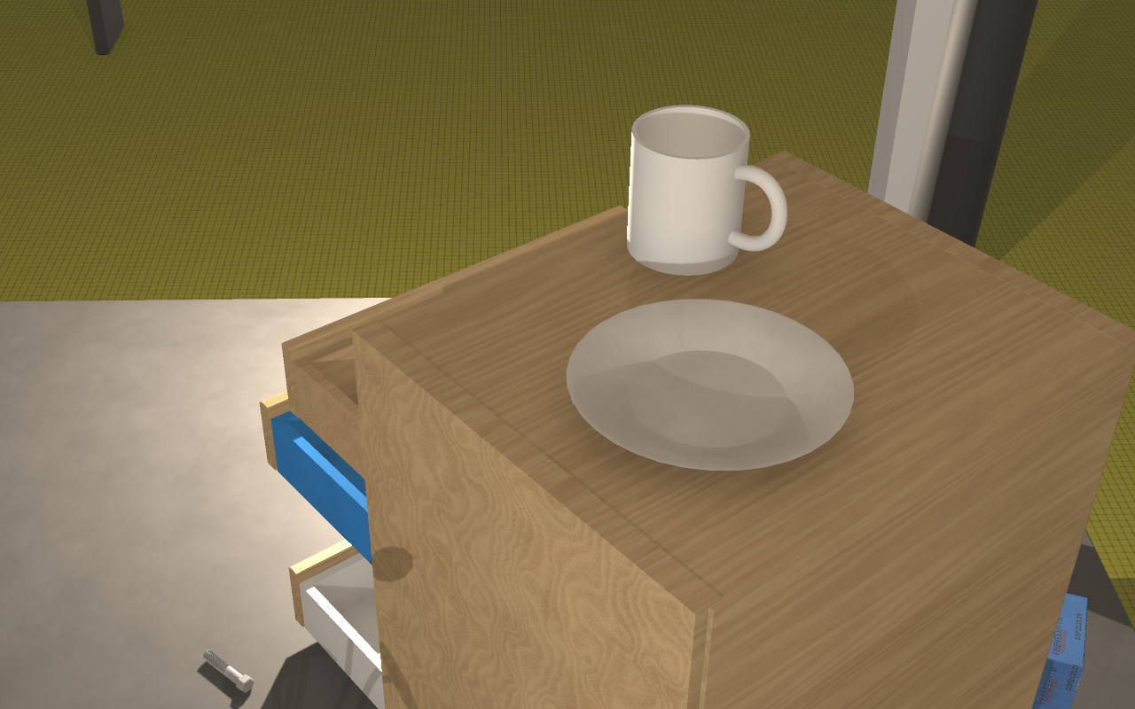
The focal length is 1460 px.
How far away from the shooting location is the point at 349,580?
1256 millimetres

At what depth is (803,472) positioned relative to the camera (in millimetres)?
786

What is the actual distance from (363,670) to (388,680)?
0.128m

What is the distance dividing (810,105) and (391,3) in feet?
4.240

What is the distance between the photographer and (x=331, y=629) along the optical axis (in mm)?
1208

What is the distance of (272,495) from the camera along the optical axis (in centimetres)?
142.5

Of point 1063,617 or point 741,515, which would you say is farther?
point 1063,617

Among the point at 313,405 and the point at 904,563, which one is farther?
the point at 313,405

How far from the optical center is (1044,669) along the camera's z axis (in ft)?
3.633

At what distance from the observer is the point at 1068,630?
112.5cm

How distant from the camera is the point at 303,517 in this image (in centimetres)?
140.0

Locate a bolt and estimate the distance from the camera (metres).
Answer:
(240, 679), 1.218 metres

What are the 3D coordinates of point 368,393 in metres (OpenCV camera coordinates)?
(-0.123, 0.024, 0.904)

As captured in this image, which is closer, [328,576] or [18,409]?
[328,576]

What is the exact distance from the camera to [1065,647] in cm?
111.1

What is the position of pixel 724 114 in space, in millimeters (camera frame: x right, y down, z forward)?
(102, -156, 946)

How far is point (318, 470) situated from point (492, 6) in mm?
3292

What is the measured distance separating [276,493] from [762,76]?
2.690 m
